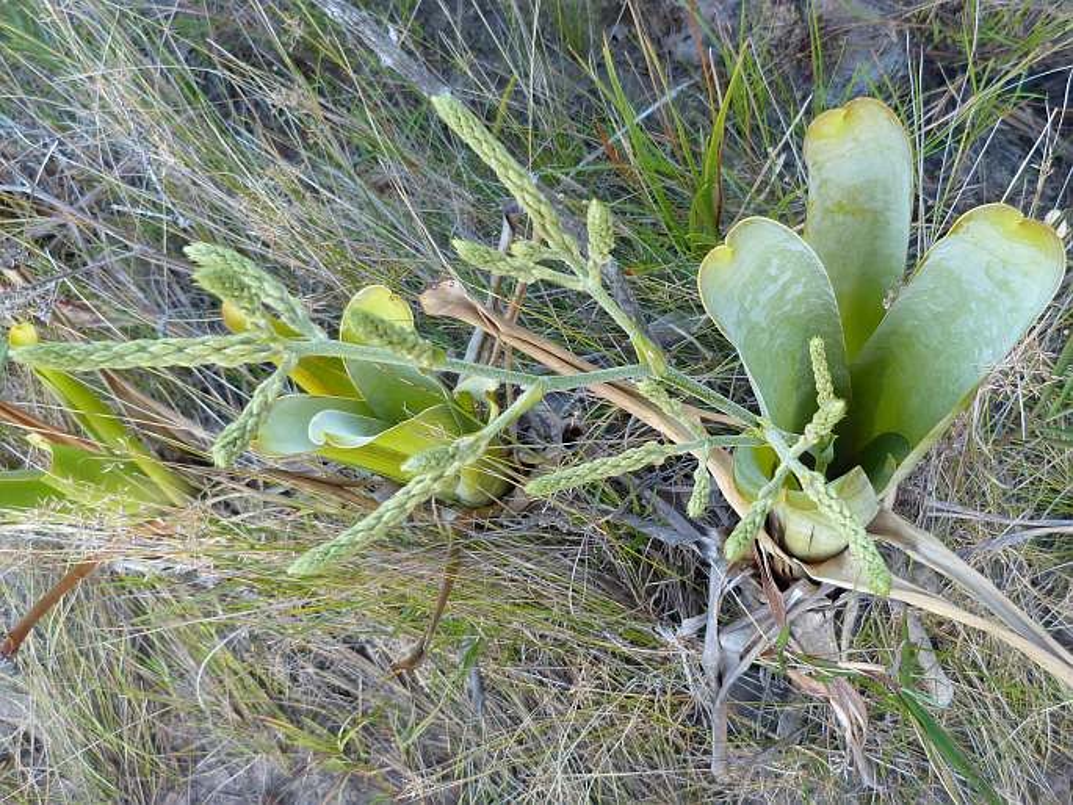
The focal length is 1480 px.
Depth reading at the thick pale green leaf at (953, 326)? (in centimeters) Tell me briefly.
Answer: 104.7 cm or so.
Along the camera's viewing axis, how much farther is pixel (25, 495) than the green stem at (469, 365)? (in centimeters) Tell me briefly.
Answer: Around 48.6 cm deeper.
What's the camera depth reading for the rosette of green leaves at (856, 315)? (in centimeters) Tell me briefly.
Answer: I'd say 112.9 cm.
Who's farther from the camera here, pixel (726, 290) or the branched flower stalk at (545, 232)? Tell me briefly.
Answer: I'd go with pixel (726, 290).
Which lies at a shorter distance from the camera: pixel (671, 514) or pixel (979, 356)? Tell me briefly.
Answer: Pretty sure it's pixel (979, 356).
